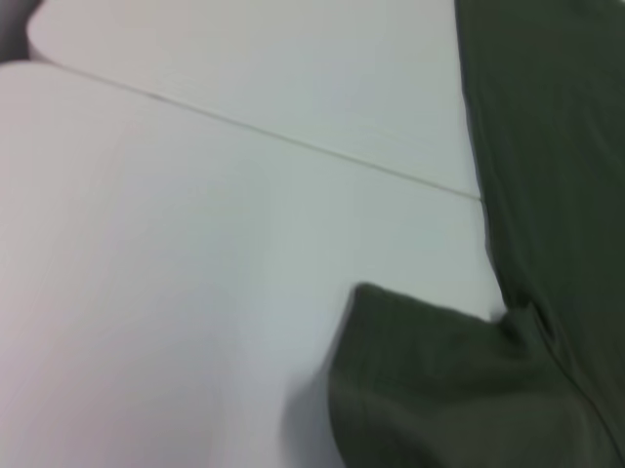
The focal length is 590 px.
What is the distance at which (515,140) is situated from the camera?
0.402 meters

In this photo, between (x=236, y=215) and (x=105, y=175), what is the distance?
0.215 feet

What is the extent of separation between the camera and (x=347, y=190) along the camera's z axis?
33.4cm

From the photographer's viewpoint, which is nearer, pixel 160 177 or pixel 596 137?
pixel 160 177

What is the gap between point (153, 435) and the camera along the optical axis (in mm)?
224

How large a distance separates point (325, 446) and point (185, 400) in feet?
0.194

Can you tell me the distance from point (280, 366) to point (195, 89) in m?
0.177

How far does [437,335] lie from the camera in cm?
29.1

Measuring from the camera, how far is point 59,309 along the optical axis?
24.2cm

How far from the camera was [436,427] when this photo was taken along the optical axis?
25.9 cm

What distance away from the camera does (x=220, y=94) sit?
1.151 feet

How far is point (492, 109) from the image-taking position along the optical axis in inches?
16.38

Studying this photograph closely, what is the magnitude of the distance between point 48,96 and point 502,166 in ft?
0.879

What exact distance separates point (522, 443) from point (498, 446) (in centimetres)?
1.3

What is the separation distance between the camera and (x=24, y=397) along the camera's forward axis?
8.59 inches

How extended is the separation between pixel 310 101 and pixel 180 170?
0.350 feet

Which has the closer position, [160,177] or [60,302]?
[60,302]

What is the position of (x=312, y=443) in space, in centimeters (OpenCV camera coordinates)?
(0.3, 8.2, 24.0)

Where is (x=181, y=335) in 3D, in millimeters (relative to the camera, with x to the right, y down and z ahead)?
(-52, 41, 251)

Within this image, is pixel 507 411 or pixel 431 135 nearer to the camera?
pixel 507 411

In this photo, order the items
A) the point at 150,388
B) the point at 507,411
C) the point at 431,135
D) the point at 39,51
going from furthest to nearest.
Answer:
1. the point at 431,135
2. the point at 39,51
3. the point at 507,411
4. the point at 150,388

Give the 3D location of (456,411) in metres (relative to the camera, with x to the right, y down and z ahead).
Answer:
(0.067, 0.077, 0.266)

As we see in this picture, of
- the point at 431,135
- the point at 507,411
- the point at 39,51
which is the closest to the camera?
the point at 507,411
